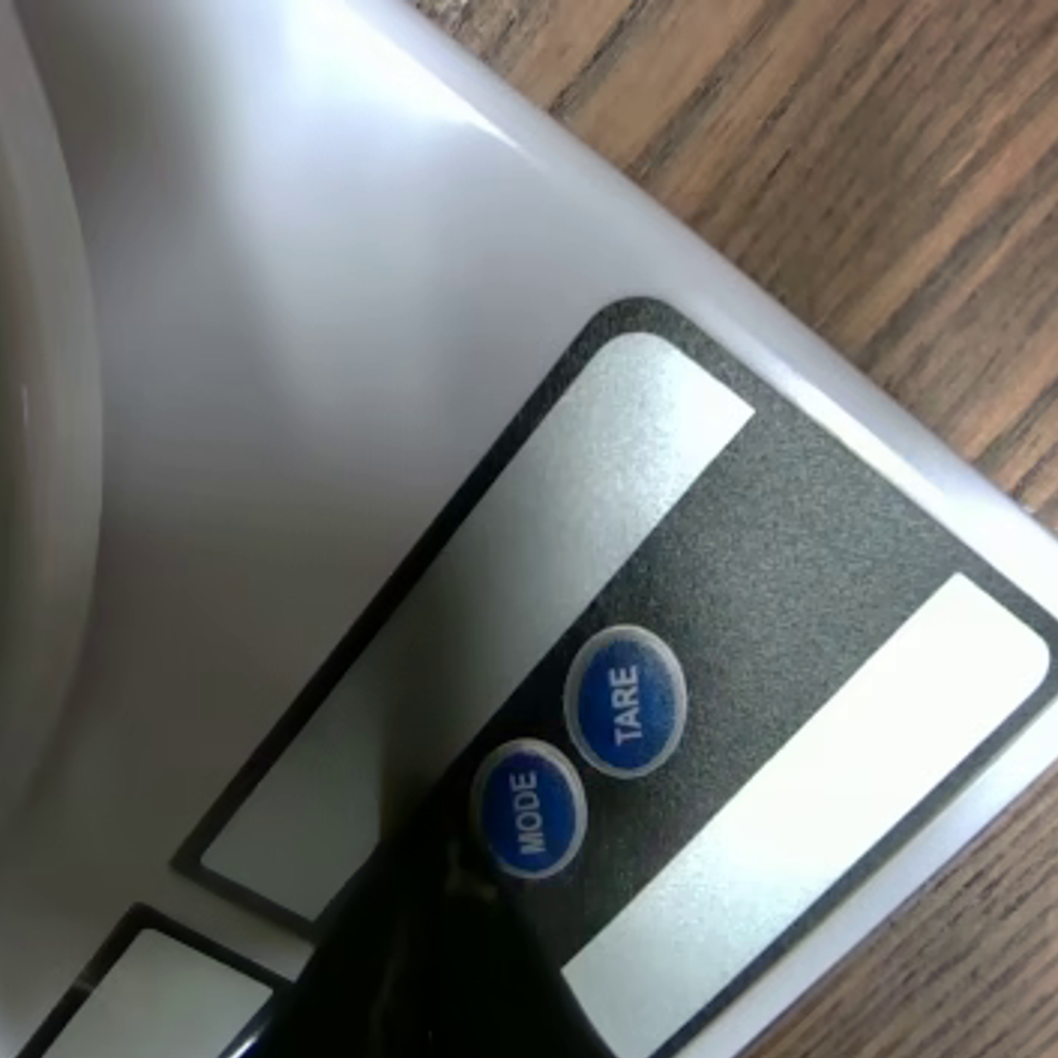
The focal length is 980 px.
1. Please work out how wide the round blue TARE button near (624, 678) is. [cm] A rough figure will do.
I'd put it at 1cm.
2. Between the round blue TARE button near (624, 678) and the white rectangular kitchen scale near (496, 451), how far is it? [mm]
I'd say 24mm.
